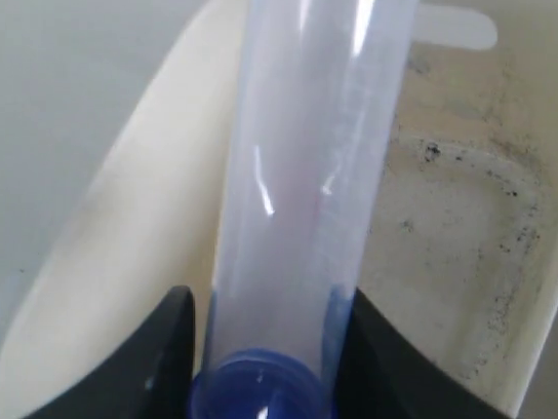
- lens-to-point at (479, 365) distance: 26.4 centimeters
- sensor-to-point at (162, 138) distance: 24.7 centimeters
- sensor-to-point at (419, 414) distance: 7.1 centimeters
